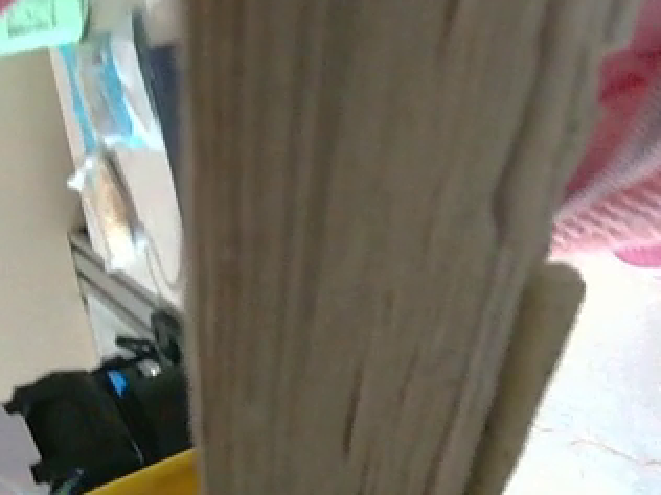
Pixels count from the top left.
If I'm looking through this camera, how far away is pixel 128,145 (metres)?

About 0.596 metres.

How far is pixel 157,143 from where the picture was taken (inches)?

About 21.2 inches.

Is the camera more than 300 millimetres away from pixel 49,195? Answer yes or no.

Yes.

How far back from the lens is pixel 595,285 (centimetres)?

About 27.9 centimetres.

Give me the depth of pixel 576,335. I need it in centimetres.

About 29.3 centimetres.

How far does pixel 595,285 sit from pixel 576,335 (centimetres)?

About 2.3 centimetres.

